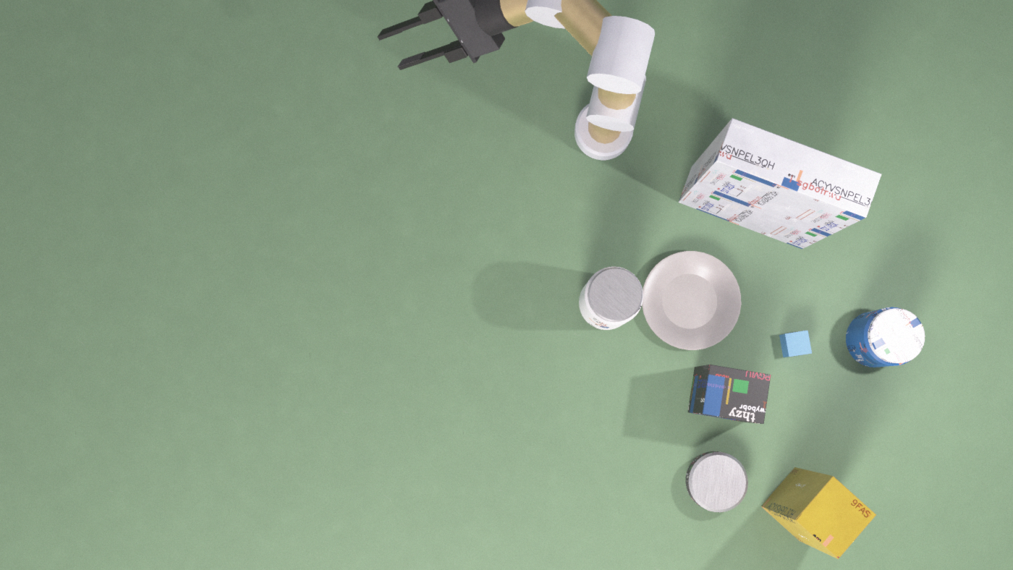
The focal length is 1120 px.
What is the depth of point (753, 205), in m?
1.526
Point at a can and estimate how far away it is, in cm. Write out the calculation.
Position in the image: (716, 481)
Opposite edges: (685, 481), (747, 481)
Span in pixels = 747 − 685 = 62 px
Physical span ≈ 8.9 cm
Distance = focal length × physical span / span in pixels = 1120 × 8.9 / 62 = 160.8 cm
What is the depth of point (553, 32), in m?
1.698
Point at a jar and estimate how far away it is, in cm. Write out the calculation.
Position in the image: (885, 337)
Opposite edges: (845, 340), (924, 333)
Span in pixels = √((924 − 845)² + (340 − 333)²) = 79 px
Physical span ≈ 11.3 cm
Distance = focal length × physical span / span in pixels = 1120 × 11.3 / 79 = 160.2 cm
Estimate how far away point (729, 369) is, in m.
1.526
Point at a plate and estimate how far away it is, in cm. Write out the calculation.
Position in the image: (691, 300)
Opposite edges: (691, 251), (691, 349)
Span in pixels = 349 − 251 = 98 px
Physical span ≈ 14.4 cm
Distance = focal length × physical span / span in pixels = 1120 × 14.4 / 98 = 164.6 cm
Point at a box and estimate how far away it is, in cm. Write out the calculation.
Position in the image: (729, 393)
Opposite edges: (725, 418), (733, 368)
Span in pixels = √((733 − 725)² + (418 − 368)²) = 51 px
Physical span ≈ 6.9 cm
Distance = focal length × physical span / span in pixels = 1120 × 6.9 / 51 = 151.5 cm
